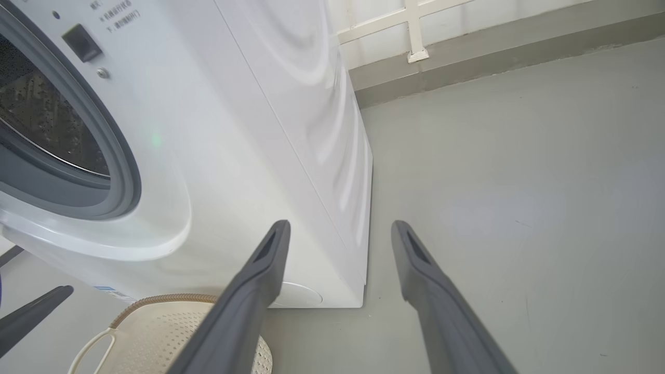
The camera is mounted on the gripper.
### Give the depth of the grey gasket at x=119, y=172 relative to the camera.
About 10.1 in

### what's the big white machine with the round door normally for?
It's used for washing clothes.

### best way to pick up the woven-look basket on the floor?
grip it by the handle or rim

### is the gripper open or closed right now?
open

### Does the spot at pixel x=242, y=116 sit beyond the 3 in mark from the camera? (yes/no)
Yes

